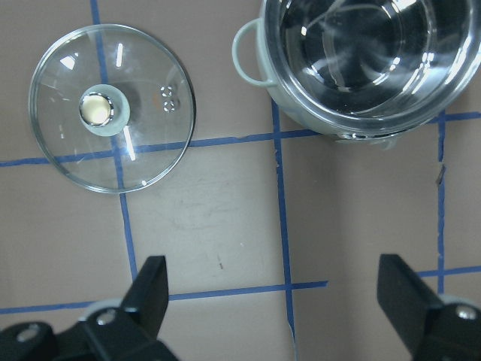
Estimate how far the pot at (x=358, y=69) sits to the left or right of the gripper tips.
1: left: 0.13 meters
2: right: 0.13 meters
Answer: 2: right: 0.13 meters
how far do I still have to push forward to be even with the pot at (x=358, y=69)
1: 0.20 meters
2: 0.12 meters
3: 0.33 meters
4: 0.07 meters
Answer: 3: 0.33 meters
